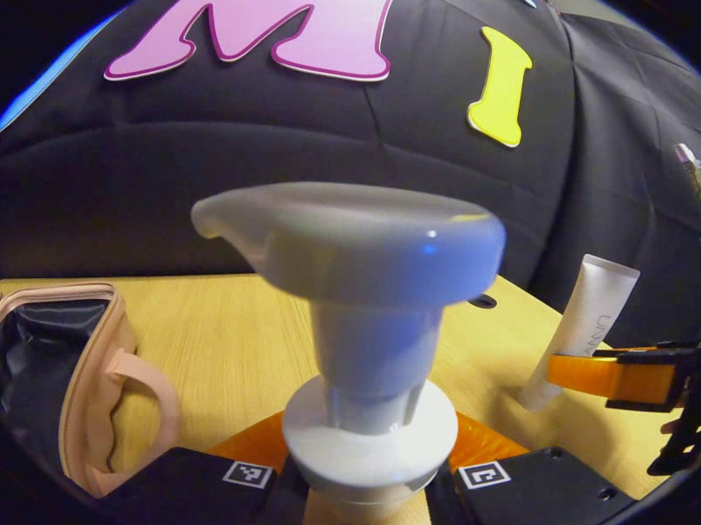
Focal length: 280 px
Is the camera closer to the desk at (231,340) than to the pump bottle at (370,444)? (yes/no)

no

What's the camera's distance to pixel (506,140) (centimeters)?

40.9 centimeters, roughly.

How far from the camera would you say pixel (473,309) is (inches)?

Maybe 15.4 inches.

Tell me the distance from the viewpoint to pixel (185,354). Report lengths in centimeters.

I'd estimate 22.5 centimeters.

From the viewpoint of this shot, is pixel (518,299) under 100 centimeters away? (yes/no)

yes

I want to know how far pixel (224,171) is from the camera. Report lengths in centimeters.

About 29.4 centimeters from the camera.

